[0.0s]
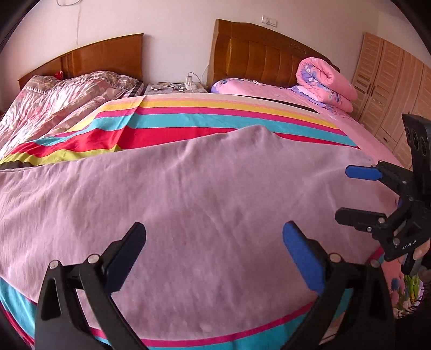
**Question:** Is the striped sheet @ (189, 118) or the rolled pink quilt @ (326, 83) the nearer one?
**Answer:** the striped sheet

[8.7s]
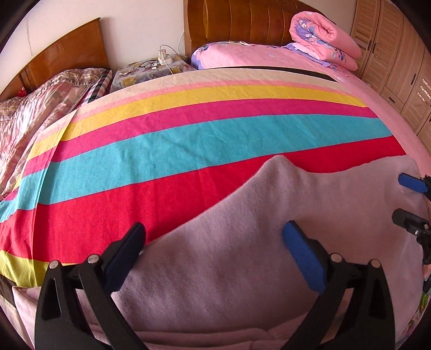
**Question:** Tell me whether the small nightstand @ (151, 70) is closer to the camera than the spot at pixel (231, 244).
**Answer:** no

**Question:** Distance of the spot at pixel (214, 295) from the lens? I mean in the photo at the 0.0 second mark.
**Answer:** 11 cm

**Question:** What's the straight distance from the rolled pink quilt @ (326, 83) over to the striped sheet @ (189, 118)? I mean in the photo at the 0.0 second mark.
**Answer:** 143 cm

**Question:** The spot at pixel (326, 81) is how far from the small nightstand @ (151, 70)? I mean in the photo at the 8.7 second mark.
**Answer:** 93 cm

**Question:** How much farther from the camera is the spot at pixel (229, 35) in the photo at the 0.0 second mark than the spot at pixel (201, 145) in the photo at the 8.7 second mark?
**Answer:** 86 cm

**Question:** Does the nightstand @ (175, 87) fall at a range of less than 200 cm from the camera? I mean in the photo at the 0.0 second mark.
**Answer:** yes

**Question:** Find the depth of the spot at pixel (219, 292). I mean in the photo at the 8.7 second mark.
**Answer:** 8 cm

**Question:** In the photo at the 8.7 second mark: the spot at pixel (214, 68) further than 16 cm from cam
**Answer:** yes

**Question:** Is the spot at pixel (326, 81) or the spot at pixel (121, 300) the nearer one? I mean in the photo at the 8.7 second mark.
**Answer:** the spot at pixel (121, 300)

